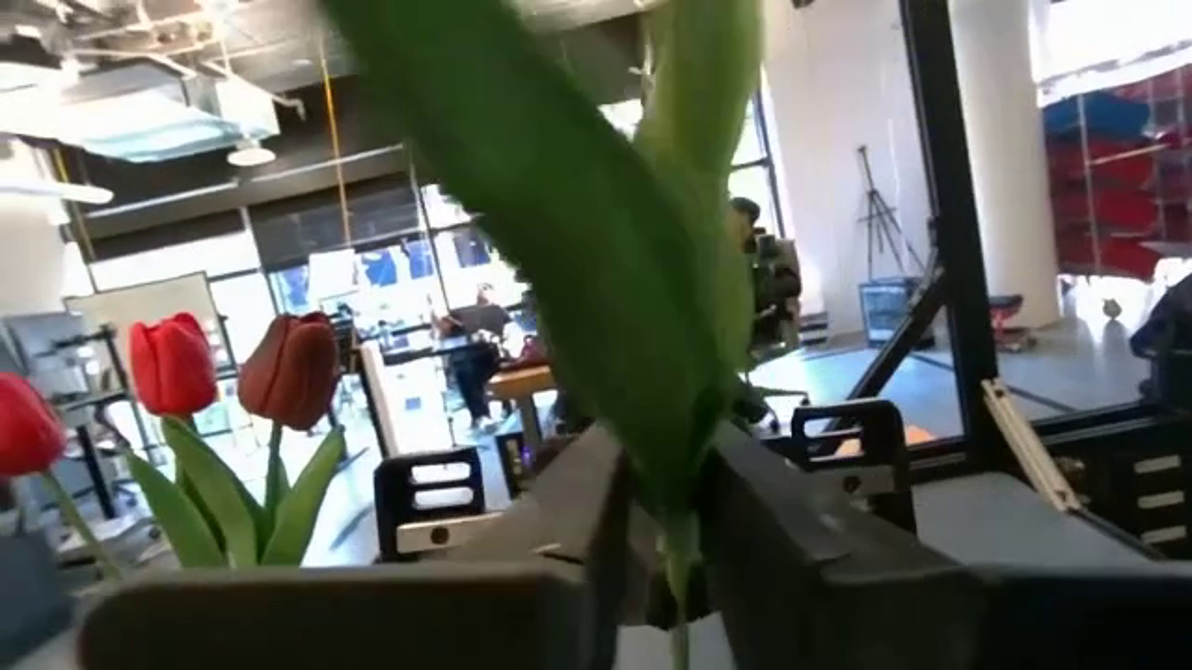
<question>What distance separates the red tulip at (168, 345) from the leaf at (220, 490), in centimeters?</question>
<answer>Approximately 7 cm.</answer>
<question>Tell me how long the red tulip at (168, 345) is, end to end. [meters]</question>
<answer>Approximately 0.04 m.</answer>
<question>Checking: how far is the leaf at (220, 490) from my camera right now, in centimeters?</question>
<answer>Approximately 25 cm.</answer>
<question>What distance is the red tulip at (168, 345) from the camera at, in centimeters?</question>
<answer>Approximately 27 cm.</answer>
